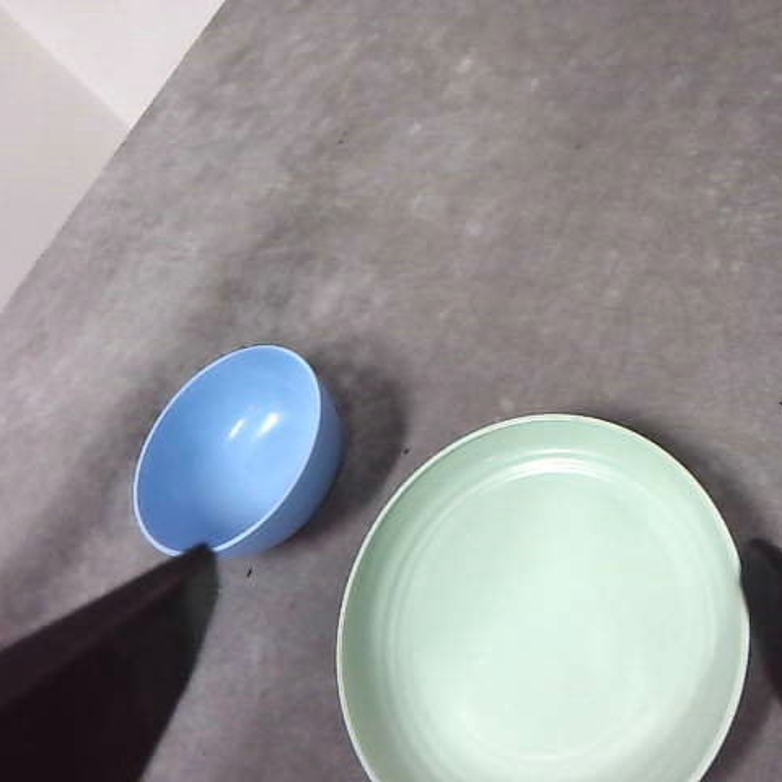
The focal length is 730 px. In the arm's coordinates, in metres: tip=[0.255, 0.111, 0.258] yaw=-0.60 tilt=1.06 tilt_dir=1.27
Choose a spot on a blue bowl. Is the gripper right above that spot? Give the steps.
Blue bowl: at (243, 448)
Going straight down, the gripper lands at: (750, 771)
Error right in the image ≈ -0.286 m
Error up in the image ≈ 0.208 m
Image right, in the arm's axes = (cos(yaw), sin(yaw)) = (cos(-0.60), sin(-0.60)) = (0.825, -0.565)
Image up, in the arm's axes = (-sin(yaw), cos(yaw)) = (0.565, 0.825)
Move = error right × image right + error up × image up = -0.286 × (0.825, -0.565) + 0.208 × (0.565, 0.825) = (-0.118, 0.333) m
New position = tip + move = (0.255, 0.111) + (-0.118, 0.333) = (0.137, 0.444) m
Length of the move = √((-0.118)² + 0.333²) = 0.353 m
Lined up (within 0.02 m)? 0.353 ≥ 0.02, so no
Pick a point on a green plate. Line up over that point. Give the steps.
Green plate: at (543, 619)
Going straight down, the gripper lands at: (750, 771)
Error right in the image ≈ -0.082 m
Error up in the image ≈ 0.068 m
Image right, in the arm's axes = (cos(yaw), sin(yaw)) = (cos(-0.60), sin(-0.60)) = (0.825, -0.565)
Image up, in the arm's axes = (-sin(yaw), cos(yaw)) = (0.565, 0.825)
Move = error right × image right + error up × image up = -0.082 × (0.825, -0.565) + 0.068 × (0.565, 0.825) = (-0.029, 0.102) m
New position = tip + move = (0.255, 0.111) + (-0.029, 0.102) = (0.226, 0.213) m
Length of the move = √((-0.029)² + 0.102²) = 0.106 m
Lined up to begin with (within 0.02 m)? 0.106 ≥ 0.02, so no
